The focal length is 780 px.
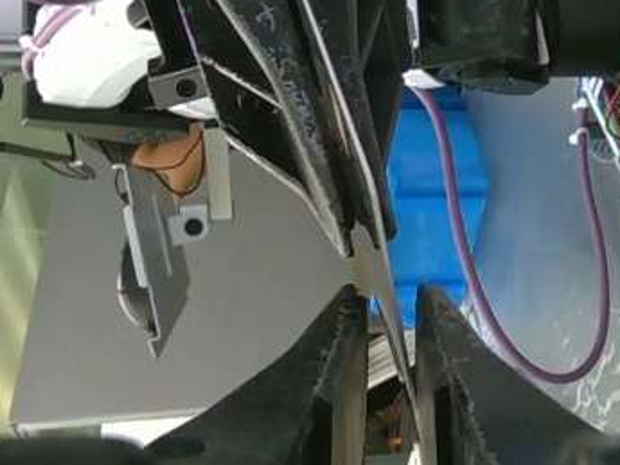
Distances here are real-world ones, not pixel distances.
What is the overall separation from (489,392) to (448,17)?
0.405 m

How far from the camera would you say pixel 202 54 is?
20.8 centimetres

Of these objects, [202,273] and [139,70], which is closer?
[139,70]

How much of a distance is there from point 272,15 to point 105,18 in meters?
0.273

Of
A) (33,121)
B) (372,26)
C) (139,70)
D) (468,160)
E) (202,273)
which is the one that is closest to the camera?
(372,26)

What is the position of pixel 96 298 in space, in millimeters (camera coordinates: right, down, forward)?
(-633, 196, 2434)

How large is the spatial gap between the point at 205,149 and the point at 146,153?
0.245 ft

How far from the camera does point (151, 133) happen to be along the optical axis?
1.898 feet

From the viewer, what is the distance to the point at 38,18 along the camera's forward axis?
1.639 ft

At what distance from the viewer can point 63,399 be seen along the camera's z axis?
226.0 cm

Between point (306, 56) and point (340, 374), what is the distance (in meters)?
0.090

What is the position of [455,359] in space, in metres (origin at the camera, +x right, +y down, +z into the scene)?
(0.019, 0.017, 0.101)

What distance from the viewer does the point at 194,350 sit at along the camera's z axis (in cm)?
231.2

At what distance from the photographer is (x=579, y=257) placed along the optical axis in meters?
0.606

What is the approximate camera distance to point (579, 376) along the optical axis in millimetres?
599

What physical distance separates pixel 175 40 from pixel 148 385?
6.979ft

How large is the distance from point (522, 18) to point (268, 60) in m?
0.330

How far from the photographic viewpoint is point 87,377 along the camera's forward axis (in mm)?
2290

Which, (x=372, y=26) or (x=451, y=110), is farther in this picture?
(x=451, y=110)

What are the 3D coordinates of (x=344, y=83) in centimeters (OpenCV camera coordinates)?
(0.8, -3.2, 16.6)

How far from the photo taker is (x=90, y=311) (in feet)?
7.921

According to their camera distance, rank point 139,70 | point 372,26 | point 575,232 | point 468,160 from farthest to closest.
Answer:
point 468,160
point 575,232
point 139,70
point 372,26

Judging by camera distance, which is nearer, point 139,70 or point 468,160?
point 139,70
